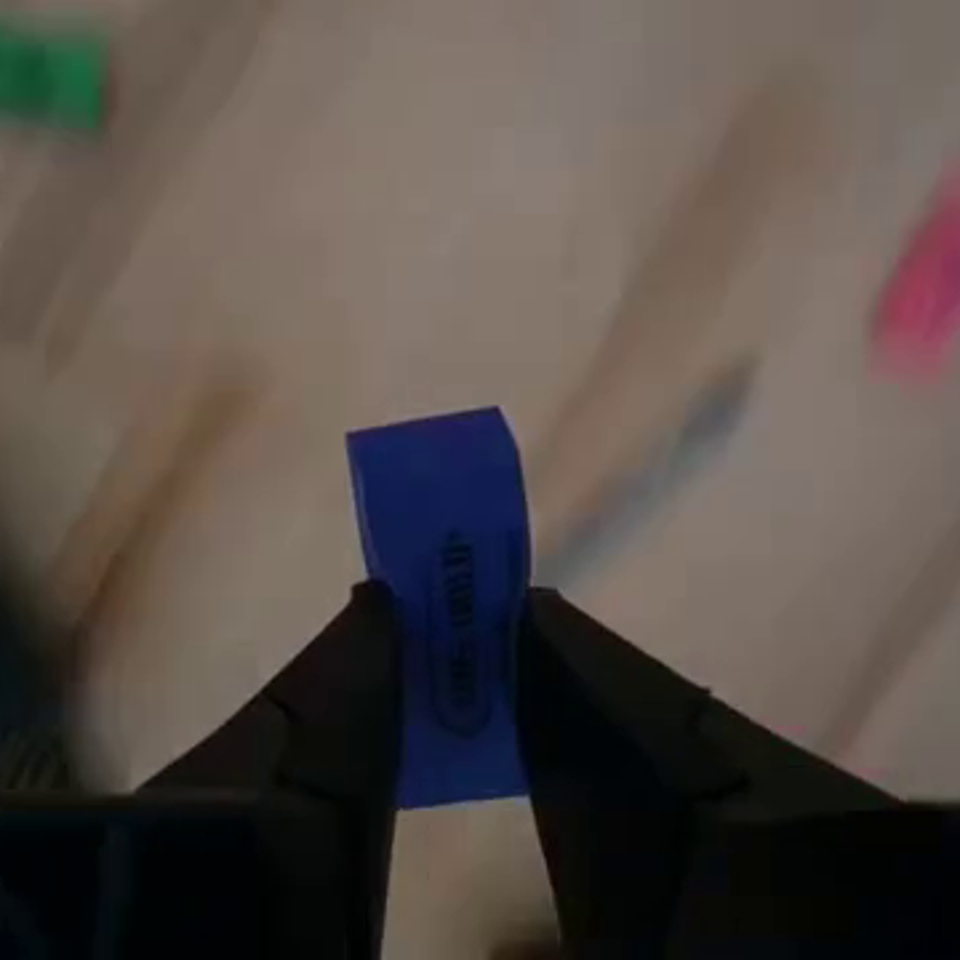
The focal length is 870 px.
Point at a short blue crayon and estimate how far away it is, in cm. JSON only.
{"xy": [444, 601], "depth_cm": 10.3}
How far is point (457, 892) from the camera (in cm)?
26.0
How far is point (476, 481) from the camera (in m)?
0.103
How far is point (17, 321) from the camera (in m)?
0.210
